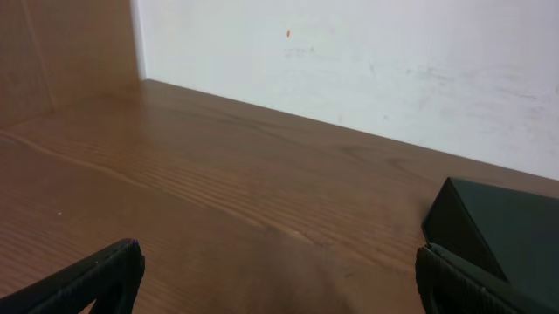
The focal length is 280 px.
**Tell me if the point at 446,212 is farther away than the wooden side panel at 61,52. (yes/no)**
no

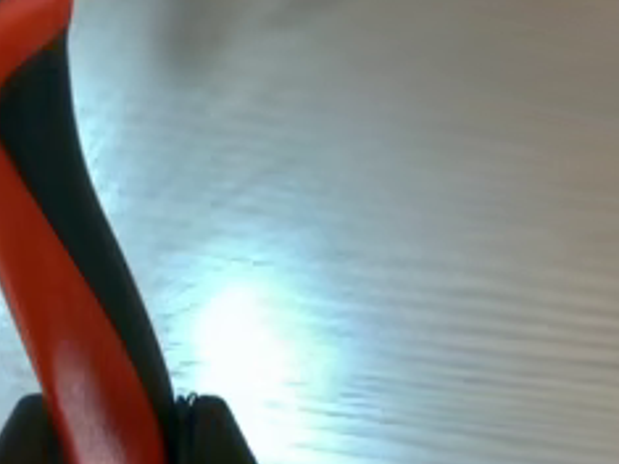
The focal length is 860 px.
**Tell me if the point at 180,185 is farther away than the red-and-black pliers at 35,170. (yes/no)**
yes

